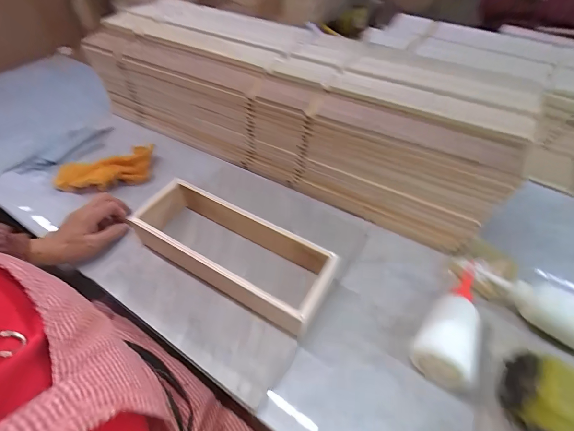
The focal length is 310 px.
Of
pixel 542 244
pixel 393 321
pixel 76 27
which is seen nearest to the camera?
pixel 393 321

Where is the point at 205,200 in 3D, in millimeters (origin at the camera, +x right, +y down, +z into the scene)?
(-125, -23, 475)

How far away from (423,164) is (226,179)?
38.6 cm

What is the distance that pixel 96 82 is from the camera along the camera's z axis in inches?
29.55

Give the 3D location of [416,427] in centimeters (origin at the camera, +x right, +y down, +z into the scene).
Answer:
(14.4, 23.4, 34.2)

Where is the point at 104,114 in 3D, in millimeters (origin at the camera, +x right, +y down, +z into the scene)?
(-419, -232, 708)

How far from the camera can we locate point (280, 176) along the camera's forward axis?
22.30 inches

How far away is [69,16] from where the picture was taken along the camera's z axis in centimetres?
90.6

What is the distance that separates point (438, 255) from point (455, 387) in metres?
0.192

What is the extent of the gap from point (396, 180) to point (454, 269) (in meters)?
0.164

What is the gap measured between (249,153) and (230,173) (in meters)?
0.083

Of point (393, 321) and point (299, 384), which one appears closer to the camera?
point (299, 384)

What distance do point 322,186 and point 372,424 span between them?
0.338 meters

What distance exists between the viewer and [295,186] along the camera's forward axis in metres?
0.560

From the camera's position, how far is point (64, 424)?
6.02 inches

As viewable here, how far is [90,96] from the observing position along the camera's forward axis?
0.731 metres

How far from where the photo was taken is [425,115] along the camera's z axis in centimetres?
42.0

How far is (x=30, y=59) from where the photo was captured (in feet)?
3.350

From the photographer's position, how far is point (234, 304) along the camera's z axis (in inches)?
16.48

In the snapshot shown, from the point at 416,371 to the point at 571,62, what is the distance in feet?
2.595

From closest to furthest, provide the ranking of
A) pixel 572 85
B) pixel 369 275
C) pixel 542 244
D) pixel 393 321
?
1. pixel 393 321
2. pixel 369 275
3. pixel 542 244
4. pixel 572 85

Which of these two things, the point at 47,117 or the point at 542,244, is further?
the point at 47,117

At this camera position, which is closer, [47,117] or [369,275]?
[369,275]
